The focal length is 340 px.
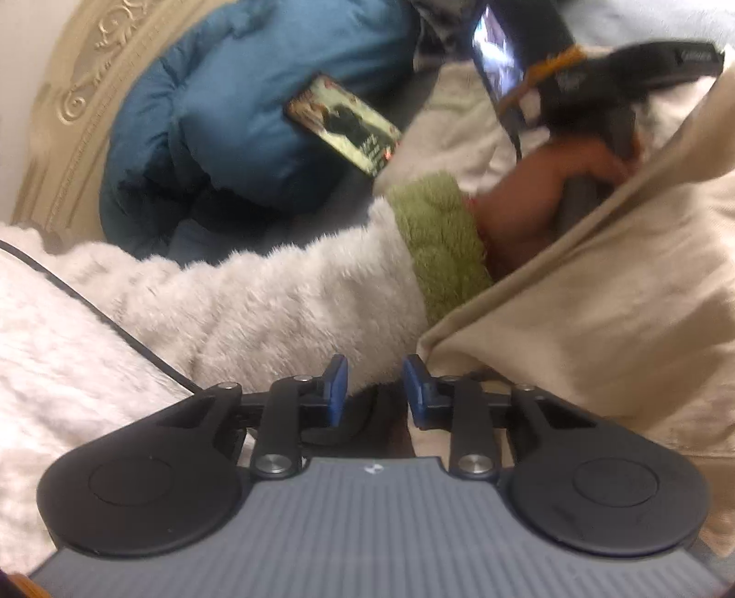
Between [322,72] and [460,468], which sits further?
[322,72]

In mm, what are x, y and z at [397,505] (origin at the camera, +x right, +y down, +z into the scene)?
(4, 33, 52)

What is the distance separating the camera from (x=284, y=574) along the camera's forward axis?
3.7 cm

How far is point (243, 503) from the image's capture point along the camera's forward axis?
50mm

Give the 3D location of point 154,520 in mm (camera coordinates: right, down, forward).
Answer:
(-37, 35, 40)

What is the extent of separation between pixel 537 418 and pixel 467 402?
0.020 metres

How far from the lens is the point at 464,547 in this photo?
0.137ft

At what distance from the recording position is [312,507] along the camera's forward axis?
0.051 meters

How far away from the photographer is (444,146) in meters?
0.298

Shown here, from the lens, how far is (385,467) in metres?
0.062

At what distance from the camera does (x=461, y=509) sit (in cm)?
5.0

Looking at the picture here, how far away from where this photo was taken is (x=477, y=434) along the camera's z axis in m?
0.072

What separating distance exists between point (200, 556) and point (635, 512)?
0.073 m

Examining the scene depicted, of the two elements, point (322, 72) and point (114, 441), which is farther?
point (322, 72)

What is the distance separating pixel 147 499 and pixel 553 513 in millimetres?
71

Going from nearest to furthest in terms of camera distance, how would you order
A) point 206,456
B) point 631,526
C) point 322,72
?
point 631,526, point 206,456, point 322,72

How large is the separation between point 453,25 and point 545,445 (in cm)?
44.9

